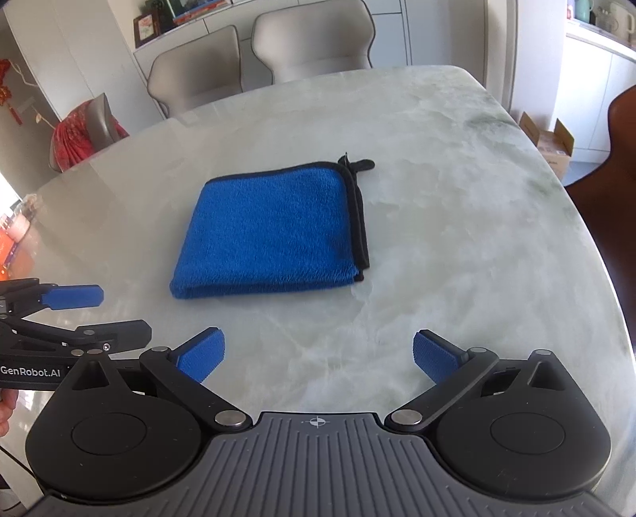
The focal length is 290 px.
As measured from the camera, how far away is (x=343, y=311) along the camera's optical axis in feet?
0.774

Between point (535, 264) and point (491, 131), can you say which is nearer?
point (535, 264)

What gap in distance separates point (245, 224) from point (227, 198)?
49mm

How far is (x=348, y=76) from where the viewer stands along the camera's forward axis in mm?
514

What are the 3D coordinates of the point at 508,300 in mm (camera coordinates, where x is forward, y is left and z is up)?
(207, -155, -32)

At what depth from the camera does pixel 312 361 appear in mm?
217

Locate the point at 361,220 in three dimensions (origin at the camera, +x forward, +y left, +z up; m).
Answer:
(0.256, -0.037, 0.036)

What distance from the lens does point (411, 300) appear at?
228 mm

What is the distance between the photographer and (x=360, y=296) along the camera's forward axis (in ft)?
0.789

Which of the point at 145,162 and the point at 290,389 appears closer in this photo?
the point at 290,389

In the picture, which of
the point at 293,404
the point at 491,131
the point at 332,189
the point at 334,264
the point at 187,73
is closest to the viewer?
the point at 293,404

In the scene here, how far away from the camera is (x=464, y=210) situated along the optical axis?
0.268 m

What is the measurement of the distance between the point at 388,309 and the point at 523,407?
17.7 cm

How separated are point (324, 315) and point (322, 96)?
413 mm

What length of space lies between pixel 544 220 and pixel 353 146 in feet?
0.808

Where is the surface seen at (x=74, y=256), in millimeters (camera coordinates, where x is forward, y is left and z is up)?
(381, 419, 8)

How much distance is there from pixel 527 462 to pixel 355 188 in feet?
0.879

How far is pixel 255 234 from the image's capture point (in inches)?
10.80

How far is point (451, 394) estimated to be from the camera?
64 mm

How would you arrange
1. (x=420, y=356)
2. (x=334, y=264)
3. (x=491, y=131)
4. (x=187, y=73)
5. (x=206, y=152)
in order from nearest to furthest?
(x=420, y=356), (x=334, y=264), (x=491, y=131), (x=206, y=152), (x=187, y=73)

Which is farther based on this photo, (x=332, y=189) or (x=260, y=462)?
(x=332, y=189)

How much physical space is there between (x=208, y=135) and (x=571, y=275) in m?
0.570

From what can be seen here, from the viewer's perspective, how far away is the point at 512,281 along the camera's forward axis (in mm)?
214
